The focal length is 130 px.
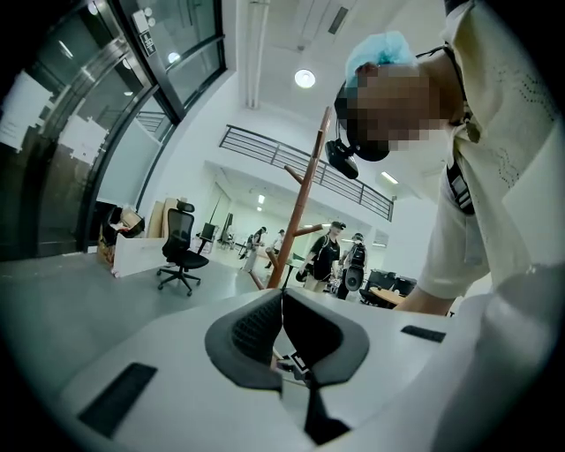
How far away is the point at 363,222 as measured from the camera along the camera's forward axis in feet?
12.77

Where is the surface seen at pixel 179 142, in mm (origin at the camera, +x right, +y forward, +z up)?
(-1872, 1890, 1520)

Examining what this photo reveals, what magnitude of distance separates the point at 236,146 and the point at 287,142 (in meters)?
1.55

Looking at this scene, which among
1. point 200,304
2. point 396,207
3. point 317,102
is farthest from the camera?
point 396,207

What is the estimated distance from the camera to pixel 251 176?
345.5cm

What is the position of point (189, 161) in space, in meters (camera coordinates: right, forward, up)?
(-2.029, 2.464, 1.410)

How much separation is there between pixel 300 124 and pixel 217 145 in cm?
277.0

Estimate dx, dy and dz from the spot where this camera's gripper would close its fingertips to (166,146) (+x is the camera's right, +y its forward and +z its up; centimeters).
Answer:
(-214.7, 171.3, 152.3)

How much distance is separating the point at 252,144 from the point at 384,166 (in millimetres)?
5163

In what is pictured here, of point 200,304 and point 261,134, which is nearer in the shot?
point 200,304

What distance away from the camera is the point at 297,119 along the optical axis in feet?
12.51

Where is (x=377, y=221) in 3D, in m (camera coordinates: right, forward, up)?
(3.259, 3.938, 0.113)

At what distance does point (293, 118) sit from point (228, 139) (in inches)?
90.31

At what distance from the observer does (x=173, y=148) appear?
73.08 inches

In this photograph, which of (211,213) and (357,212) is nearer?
(357,212)

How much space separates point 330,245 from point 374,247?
4.36m

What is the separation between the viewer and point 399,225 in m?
3.65

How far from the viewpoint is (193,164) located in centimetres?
269.6

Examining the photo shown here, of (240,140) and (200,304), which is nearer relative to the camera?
(200,304)

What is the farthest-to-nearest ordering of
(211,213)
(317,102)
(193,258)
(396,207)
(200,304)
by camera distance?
(211,213)
(396,207)
(317,102)
(193,258)
(200,304)

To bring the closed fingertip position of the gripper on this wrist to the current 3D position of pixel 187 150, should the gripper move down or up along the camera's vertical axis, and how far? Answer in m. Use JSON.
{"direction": "up", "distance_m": 1.594}

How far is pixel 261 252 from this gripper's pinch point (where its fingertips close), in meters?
4.29

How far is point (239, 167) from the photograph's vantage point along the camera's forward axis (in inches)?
130.77

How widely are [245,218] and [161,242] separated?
6409 millimetres

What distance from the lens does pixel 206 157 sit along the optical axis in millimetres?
3142

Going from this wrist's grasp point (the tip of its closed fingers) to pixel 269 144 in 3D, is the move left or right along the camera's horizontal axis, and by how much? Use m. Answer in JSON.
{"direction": "left", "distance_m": 0.337}

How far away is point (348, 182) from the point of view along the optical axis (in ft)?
12.99
